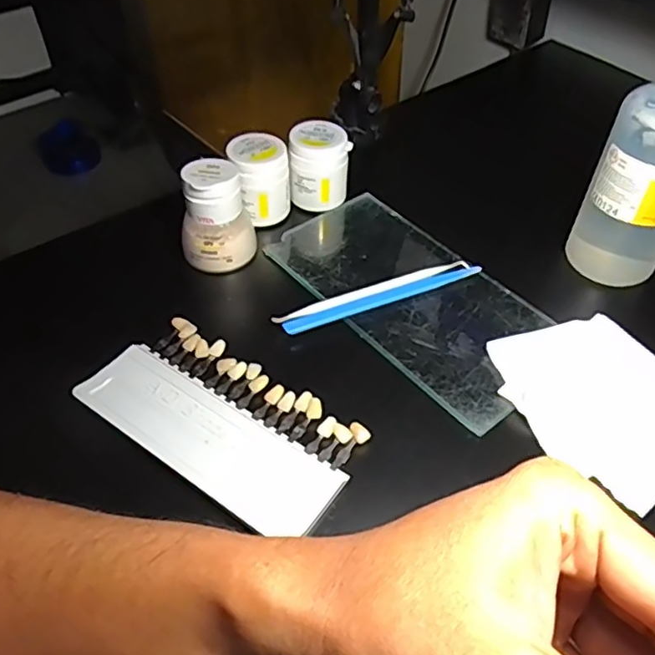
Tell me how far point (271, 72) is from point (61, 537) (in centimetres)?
55.2

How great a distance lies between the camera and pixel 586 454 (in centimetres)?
32.9

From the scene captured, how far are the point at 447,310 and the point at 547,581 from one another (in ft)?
0.798

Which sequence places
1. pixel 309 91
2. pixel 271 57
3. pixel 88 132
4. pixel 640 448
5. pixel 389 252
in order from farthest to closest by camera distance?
1. pixel 88 132
2. pixel 309 91
3. pixel 271 57
4. pixel 389 252
5. pixel 640 448

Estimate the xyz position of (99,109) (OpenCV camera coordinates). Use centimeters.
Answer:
(-33.8, -32.5, 91.3)

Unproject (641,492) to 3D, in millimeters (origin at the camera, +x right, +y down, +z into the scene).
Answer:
(160, 84, 314)

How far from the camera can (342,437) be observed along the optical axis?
0.328 meters

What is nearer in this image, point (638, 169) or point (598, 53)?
point (638, 169)

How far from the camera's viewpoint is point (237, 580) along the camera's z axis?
181 mm

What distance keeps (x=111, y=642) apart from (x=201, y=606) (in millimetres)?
36

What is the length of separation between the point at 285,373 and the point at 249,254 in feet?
0.340

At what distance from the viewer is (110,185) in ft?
2.946

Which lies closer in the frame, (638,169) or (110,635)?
(110,635)

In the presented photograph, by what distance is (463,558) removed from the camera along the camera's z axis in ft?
0.540

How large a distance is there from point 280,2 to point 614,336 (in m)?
0.450

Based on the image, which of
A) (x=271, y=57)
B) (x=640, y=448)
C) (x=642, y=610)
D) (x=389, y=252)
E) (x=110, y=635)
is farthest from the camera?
(x=271, y=57)

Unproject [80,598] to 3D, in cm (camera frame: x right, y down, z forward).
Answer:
(-7.8, 8.6, 19.7)

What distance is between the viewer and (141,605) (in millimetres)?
190

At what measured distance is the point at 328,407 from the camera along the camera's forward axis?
0.338m

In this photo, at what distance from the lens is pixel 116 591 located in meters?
0.193

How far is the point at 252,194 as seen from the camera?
42.8 cm

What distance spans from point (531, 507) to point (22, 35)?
97.8cm
